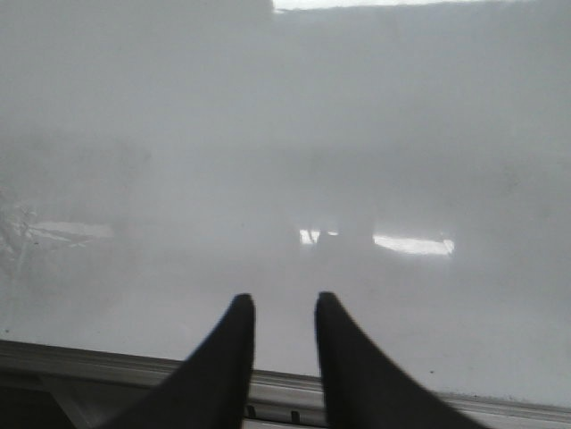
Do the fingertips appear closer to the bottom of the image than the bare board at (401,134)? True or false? True.
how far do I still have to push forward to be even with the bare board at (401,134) Still 16.9cm.
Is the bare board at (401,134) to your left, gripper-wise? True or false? False
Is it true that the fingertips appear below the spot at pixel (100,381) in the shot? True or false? False.
